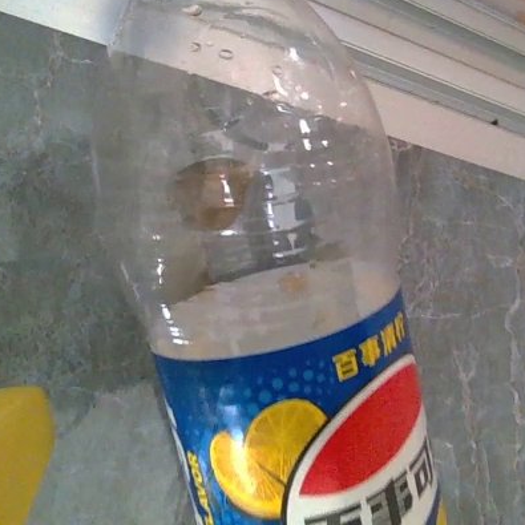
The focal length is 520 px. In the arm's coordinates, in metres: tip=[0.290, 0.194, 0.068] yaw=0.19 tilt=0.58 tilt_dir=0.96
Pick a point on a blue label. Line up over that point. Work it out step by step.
Blue label: pixel (299, 435)
Where the gripper would land: (304, 400)
Error right in the image ~ -0.001 m
Error up in the image ~ -0.006 m
Image right, in the arm's axes = (cos(yaw), sin(yaw)) = (cos(0.19), sin(0.19)) = (0.982, 0.189)
Image up, in the arm's axes = (-sin(yaw), cos(yaw)) = (-0.189, 0.982)
Move = error right * image right + error up * image up = -0.001 * (0.982, 0.189) + (-0.006) * (-0.189, 0.982) = (0.000, -0.006) m
Target = tip + move = (0.290, 0.194) + (0.000, -0.006) = (0.290, 0.188) m
Distance to move = sqrt(0.000**2 + (-0.006)**2) = 0.006 m
Lined up before the move (within 0.02 m)? 0.006 < 0.02, so yes
